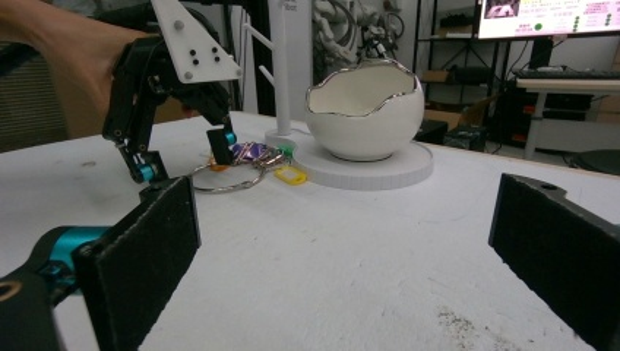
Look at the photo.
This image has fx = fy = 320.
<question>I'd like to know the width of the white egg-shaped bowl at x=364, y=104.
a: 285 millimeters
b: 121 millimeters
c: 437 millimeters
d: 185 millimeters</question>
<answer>b</answer>
